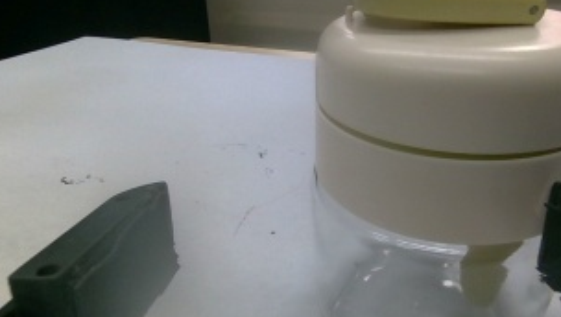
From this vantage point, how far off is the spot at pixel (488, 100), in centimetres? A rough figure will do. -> 7 centimetres
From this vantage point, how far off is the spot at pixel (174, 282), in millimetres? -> 187 millimetres
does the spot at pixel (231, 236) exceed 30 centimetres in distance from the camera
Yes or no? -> no
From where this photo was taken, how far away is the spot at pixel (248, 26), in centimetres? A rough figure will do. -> 175 centimetres
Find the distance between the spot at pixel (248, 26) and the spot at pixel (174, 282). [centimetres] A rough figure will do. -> 169 centimetres
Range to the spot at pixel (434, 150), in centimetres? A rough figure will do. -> 8 centimetres
